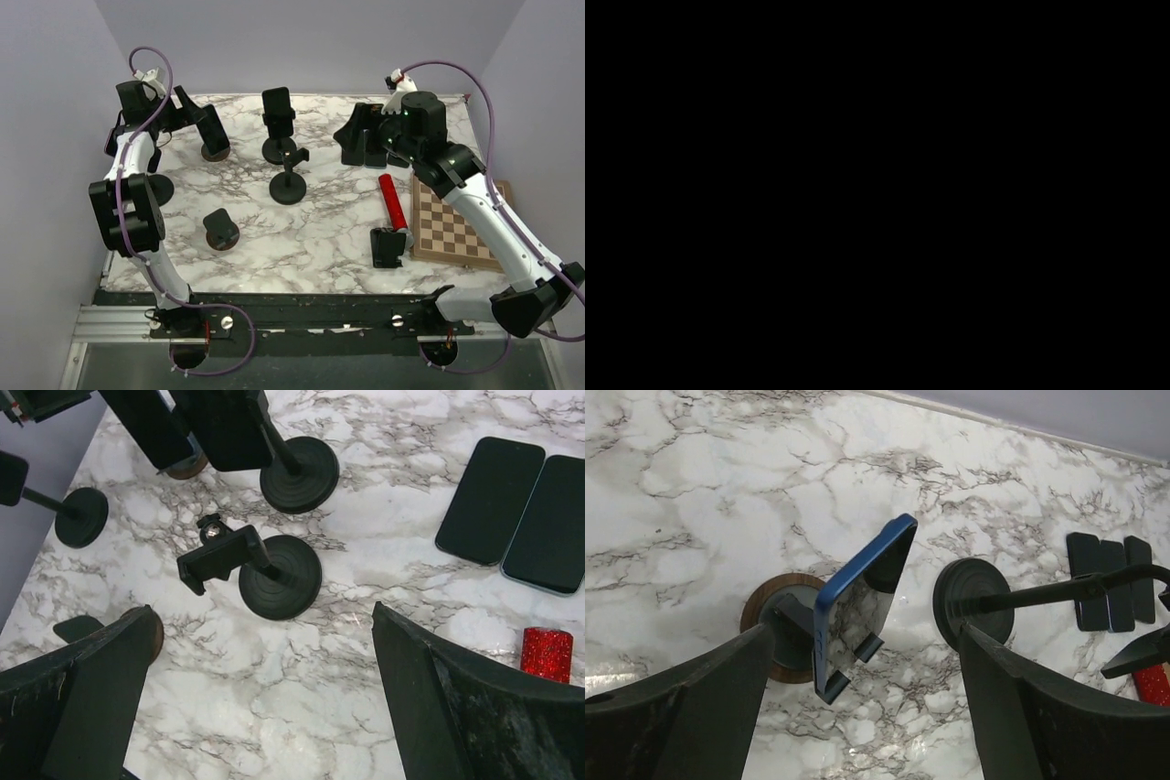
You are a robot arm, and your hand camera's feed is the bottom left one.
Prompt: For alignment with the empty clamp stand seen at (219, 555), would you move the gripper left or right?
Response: I'd say left.

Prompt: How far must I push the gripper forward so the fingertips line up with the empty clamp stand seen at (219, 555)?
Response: 5.1 in.

